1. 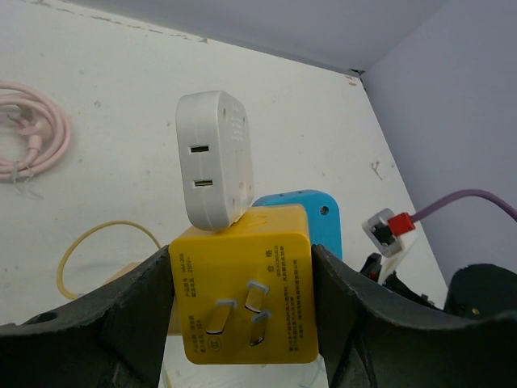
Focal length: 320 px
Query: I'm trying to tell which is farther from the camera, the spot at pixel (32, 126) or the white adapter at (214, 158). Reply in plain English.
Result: Looks like the spot at pixel (32, 126).
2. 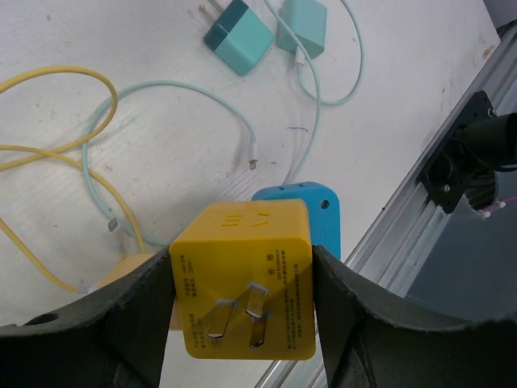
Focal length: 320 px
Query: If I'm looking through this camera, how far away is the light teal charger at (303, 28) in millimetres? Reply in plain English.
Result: I'd estimate 277 millimeters.
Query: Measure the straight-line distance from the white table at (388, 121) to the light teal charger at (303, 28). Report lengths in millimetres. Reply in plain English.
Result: Roughly 155 millimeters in a straight line.
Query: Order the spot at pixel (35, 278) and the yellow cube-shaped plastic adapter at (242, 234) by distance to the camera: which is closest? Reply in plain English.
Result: I'd say the yellow cube-shaped plastic adapter at (242, 234).
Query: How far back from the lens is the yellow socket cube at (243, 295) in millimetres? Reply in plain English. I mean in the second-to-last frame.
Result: I'd say 130 millimeters.
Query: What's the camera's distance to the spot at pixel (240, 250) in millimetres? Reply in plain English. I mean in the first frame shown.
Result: Estimated at 128 millimeters.
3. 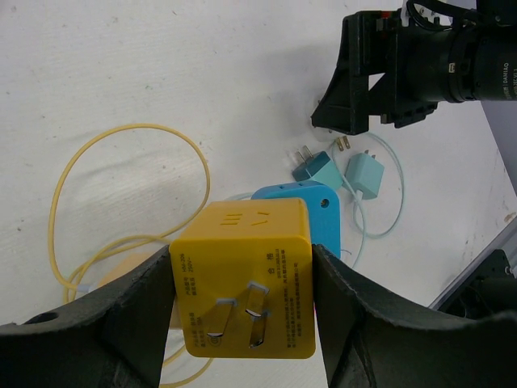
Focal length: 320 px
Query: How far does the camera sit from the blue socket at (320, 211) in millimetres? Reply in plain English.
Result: It's about 195 millimeters away.
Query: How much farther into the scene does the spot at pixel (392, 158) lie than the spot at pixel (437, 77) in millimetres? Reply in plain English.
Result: Approximately 194 millimeters.
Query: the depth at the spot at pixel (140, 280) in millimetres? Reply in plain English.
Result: It's about 100 millimeters away.
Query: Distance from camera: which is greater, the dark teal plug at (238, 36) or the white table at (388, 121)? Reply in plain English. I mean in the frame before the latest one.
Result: The white table lies farther out.
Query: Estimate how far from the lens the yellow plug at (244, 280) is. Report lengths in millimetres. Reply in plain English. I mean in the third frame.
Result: Somewhere near 128 millimeters.
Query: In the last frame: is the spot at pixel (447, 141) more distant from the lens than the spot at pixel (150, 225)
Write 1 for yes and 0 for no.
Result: 1
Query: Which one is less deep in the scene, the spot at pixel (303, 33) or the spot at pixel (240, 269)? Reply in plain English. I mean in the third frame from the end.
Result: That's the spot at pixel (240, 269).
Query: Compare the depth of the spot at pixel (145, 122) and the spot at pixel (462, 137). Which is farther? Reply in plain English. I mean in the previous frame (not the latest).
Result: My answer is the spot at pixel (462, 137).
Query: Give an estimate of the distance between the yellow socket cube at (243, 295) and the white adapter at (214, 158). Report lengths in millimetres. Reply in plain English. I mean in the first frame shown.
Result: Just about 58 millimeters.
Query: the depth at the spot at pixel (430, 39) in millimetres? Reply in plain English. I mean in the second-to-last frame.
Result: The spot at pixel (430, 39) sits about 419 millimeters away.
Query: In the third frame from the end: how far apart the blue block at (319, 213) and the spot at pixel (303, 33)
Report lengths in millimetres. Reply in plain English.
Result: It comes to 584 millimeters.
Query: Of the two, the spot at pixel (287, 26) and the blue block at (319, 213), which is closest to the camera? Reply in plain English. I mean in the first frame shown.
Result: The nearer one is the blue block at (319, 213).
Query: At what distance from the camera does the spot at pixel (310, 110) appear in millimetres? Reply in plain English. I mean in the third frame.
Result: Maybe 383 millimeters.
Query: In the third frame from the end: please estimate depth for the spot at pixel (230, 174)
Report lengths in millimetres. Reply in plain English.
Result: 126 millimeters, roughly.
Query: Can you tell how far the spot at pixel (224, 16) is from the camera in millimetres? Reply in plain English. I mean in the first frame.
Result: 561 millimeters.
